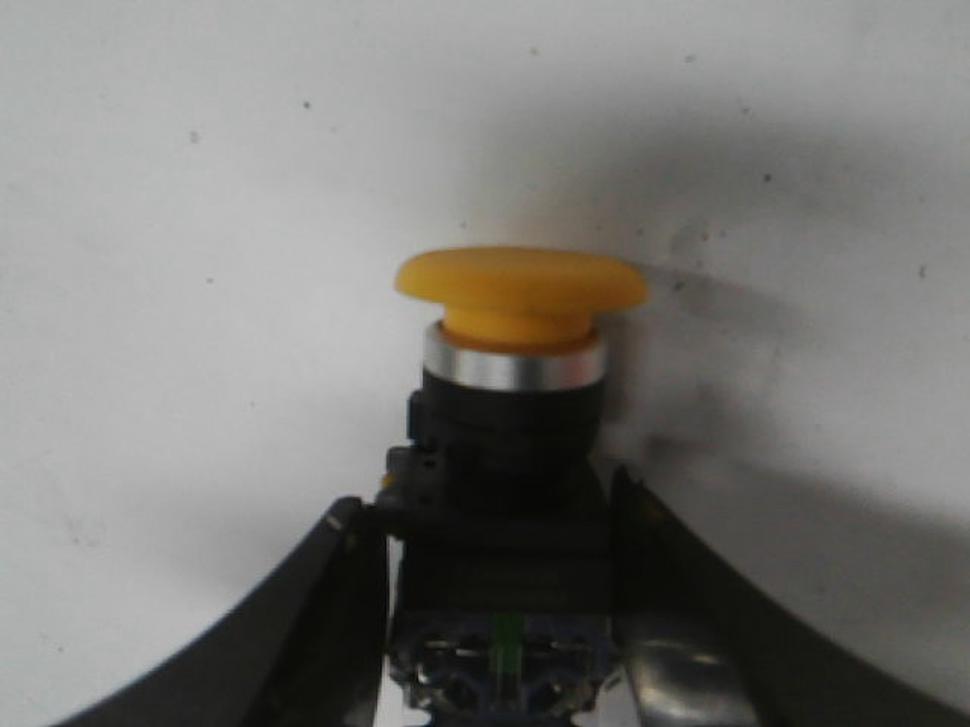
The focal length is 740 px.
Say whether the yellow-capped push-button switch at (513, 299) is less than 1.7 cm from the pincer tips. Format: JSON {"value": false}
